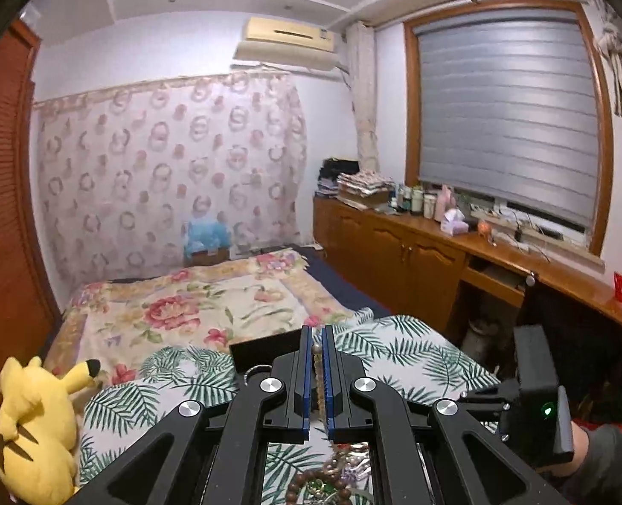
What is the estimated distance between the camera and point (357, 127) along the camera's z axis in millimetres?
2074

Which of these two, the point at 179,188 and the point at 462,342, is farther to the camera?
the point at 179,188

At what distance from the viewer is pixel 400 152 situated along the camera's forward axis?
1.92 meters

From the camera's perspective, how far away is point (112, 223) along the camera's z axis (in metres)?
1.58

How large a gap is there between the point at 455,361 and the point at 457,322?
111.8 cm

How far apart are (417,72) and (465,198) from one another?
1097mm

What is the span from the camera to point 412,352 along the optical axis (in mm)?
441

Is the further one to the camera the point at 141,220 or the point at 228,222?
the point at 228,222

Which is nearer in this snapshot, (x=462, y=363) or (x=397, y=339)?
(x=462, y=363)

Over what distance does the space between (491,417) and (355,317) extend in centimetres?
81.6

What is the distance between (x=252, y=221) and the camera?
2.17 meters

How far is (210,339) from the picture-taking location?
866 mm

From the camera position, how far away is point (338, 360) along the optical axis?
3.65 inches

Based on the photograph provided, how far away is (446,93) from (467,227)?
1.02 meters

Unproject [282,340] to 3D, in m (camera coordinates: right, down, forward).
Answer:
(-0.047, 0.144, 0.413)

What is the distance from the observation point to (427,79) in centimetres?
154.1

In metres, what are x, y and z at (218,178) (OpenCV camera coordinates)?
(-0.735, -0.593, 1.941)

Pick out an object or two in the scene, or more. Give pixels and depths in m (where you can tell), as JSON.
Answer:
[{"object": "ring-patterned curtain", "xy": [167, 169]}, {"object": "air conditioner", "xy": [287, 35]}, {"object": "wooden cabinet run", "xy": [402, 254], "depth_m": 1.547}, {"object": "closed grey blind", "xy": [509, 118], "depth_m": 1.108}, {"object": "bed", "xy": [198, 302], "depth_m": 1.103}]
